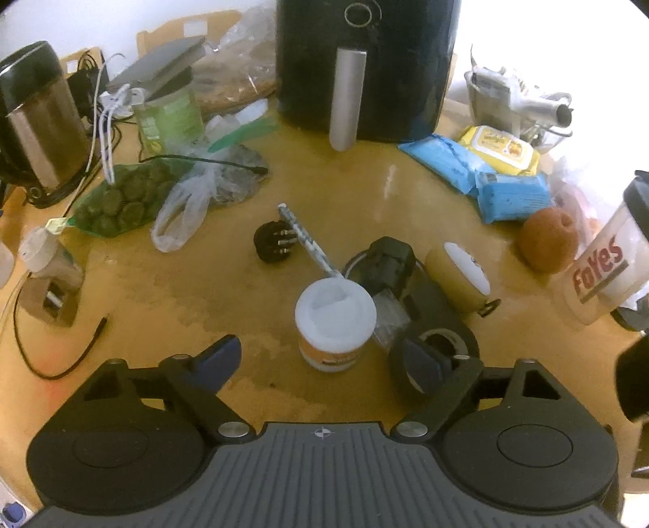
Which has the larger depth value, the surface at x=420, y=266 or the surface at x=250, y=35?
the surface at x=250, y=35
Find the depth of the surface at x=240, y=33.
roughly 16.3 inches
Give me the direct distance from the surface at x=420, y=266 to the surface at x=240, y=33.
roughly 20.3 inches
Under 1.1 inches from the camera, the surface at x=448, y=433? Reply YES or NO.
NO
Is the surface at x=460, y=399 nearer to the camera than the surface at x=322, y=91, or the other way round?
the surface at x=460, y=399
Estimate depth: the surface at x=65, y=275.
roughly 9.2 inches
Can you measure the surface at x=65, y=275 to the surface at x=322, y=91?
roughly 14.9 inches
